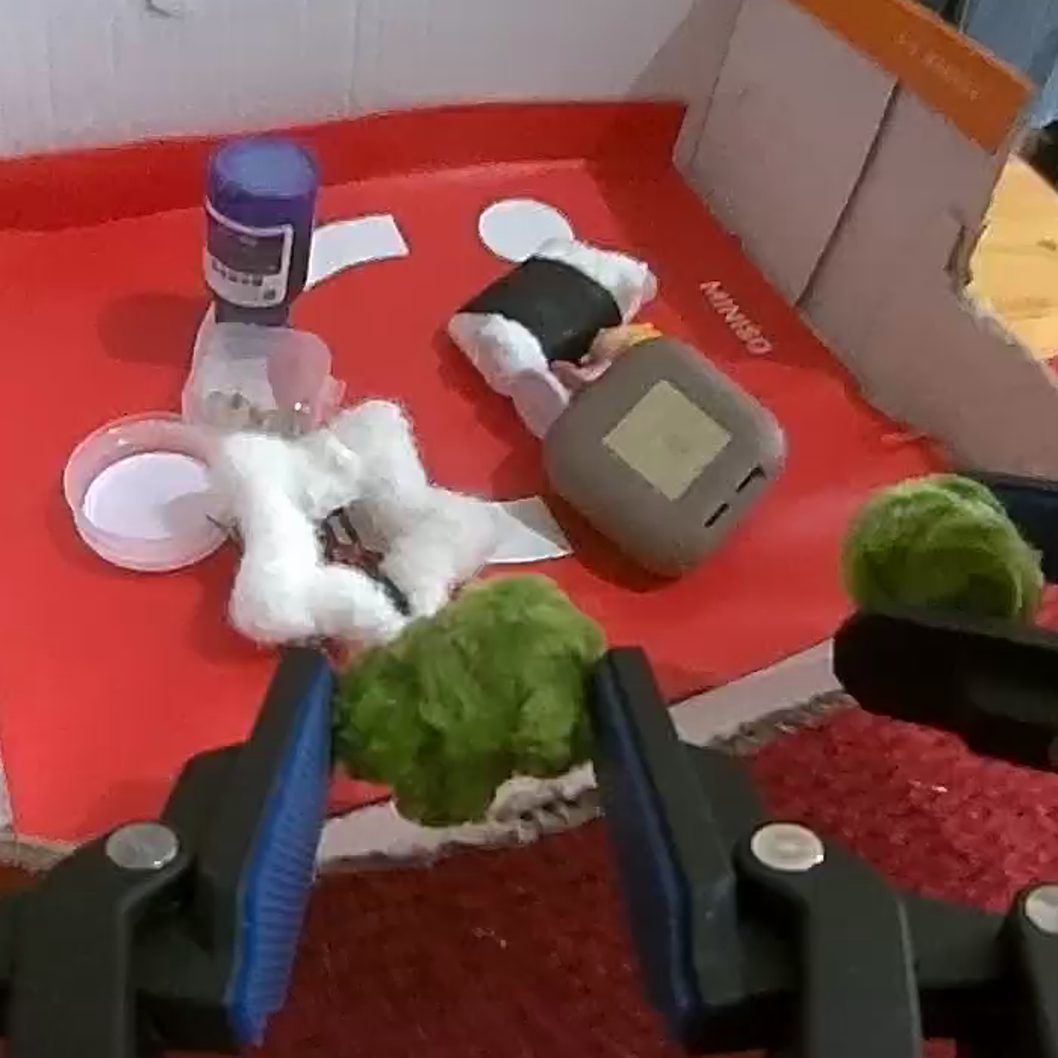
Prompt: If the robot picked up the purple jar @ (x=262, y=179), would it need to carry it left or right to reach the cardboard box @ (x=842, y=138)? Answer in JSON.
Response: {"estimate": "right"}

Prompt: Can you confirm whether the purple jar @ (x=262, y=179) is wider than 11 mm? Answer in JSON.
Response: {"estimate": true}

